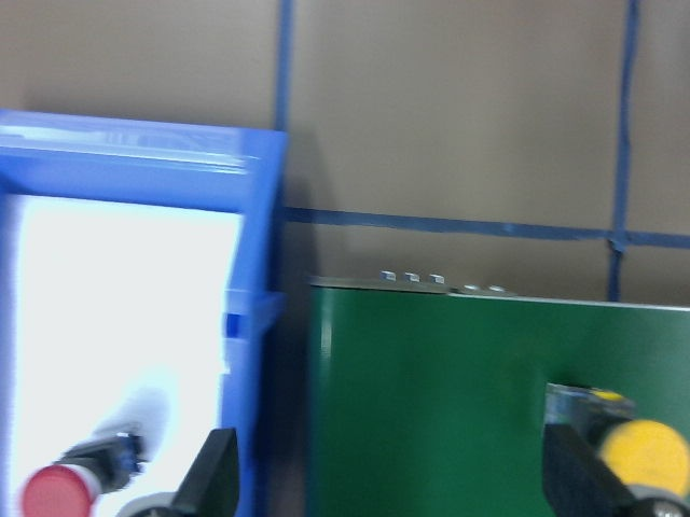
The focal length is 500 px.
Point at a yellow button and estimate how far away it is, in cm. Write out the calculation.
Pixel: (645, 451)
Edges: (641, 484), (655, 421)
Size in pixels = √((655 - 641)² + (484 - 421)²) = 65 px
Real size ≈ 2.9 cm
Distance from the camera = focal length · real size / size in pixels = 500 · 2.9 / 65 = 22.3 cm
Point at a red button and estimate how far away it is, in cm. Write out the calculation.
Pixel: (56, 492)
Edges: (24, 491), (88, 491)
Size in pixels = 88 - 24 = 64 px
Real size ≈ 3.2 cm
Distance from the camera = focal length · real size / size in pixels = 500 · 3.2 / 64 = 25.0 cm
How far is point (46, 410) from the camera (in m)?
0.323
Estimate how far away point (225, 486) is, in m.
0.132
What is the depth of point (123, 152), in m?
0.289
